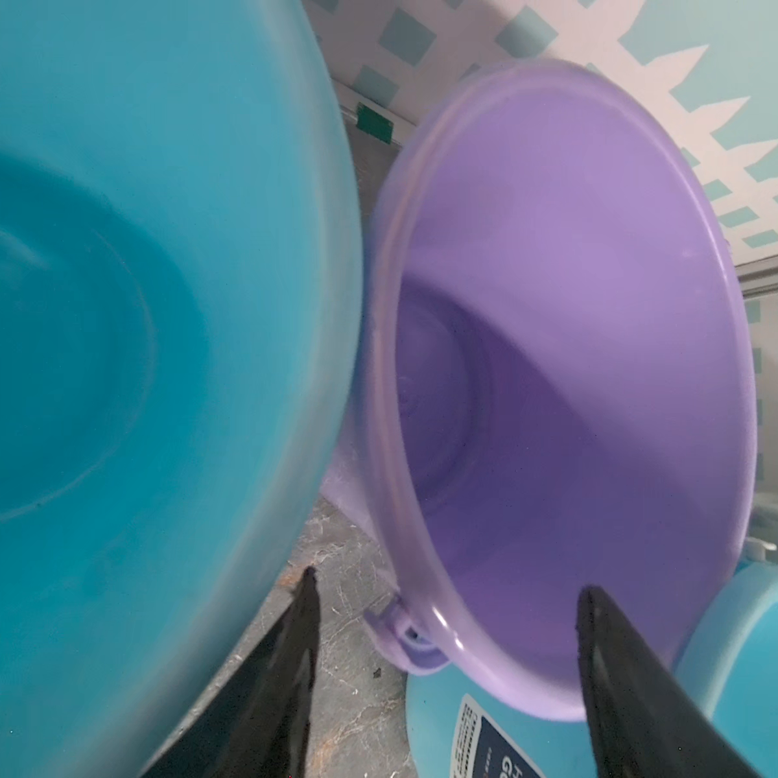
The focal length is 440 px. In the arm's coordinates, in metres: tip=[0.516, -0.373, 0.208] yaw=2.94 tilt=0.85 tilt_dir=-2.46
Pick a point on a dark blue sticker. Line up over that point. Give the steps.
Dark blue sticker: pixel (495, 738)
Spot straight below the gripper: (419, 610)
Offset right in the picture ≈ 0.085 m
Offset up in the picture ≈ -0.085 m
Picture right, in the arm's axes = (cos(yaw), sin(yaw)) = (cos(2.94), sin(2.94)) = (-0.980, 0.200)
Picture up, in the arm's axes = (-sin(yaw), cos(yaw)) = (-0.200, -0.980)
Move = offset right × picture right + offset up × picture up = 0.085 × (-0.980, 0.200) + (-0.085) × (-0.200, -0.980) = (-0.066, 0.100) m
Target = tip + move = (0.516, -0.373) + (-0.066, 0.100) = (0.450, -0.273) m
Distance to move = √((-0.066)² + 0.100²) = 0.120 m
Lined up already (within 0.02 m)? 0.120 ≥ 0.02, so no
